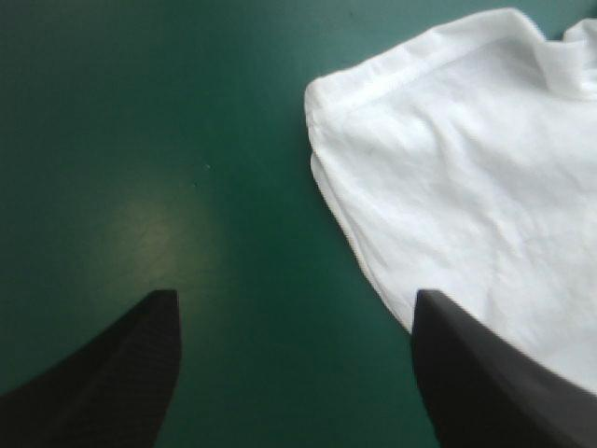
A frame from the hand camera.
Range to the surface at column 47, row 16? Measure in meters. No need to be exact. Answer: 0.25 meters.
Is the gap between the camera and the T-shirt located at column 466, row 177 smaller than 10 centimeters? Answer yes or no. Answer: No.
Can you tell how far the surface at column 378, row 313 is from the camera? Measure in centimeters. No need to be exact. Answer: 25 centimeters.
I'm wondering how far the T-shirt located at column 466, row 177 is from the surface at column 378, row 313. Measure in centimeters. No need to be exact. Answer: 9 centimeters.
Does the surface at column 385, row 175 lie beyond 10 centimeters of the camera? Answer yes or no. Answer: Yes.
